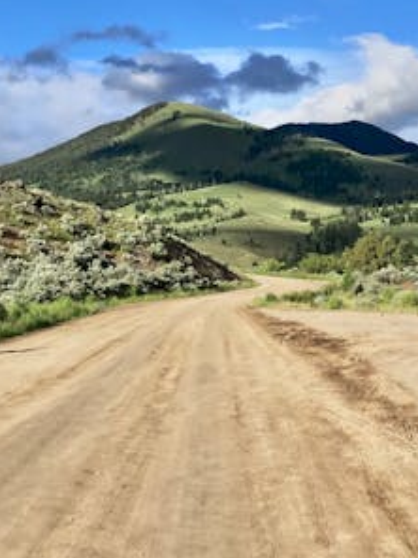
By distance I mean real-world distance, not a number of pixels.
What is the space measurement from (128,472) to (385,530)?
2676 millimetres

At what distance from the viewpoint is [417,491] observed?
7.00 metres

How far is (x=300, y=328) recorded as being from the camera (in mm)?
22330

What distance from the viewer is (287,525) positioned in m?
6.09

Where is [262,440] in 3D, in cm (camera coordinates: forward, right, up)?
(886, 64, -191)

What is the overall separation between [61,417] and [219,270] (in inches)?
2375

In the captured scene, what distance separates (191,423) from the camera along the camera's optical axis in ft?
32.2

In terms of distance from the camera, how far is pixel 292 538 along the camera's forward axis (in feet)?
19.1

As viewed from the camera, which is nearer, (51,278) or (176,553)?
(176,553)

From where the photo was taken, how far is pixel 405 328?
68.7ft

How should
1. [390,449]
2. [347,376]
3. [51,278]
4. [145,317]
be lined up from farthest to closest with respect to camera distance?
[51,278] > [145,317] > [347,376] > [390,449]

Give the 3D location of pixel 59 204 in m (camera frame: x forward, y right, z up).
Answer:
(61.35, -12.25, 6.11)

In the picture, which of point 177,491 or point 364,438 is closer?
point 177,491

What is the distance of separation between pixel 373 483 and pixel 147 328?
1708 centimetres

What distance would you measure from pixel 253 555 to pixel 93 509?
1.59m

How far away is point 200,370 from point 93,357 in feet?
10.2

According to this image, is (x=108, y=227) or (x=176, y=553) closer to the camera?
(x=176, y=553)

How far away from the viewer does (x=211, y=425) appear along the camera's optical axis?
382 inches

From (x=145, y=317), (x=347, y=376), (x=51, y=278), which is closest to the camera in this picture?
(x=347, y=376)

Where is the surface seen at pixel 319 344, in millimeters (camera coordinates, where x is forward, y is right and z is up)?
(18157, 2712, -1596)

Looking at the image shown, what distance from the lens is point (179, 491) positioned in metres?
6.93

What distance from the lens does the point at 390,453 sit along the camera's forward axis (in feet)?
27.1

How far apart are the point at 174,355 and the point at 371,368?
4769mm
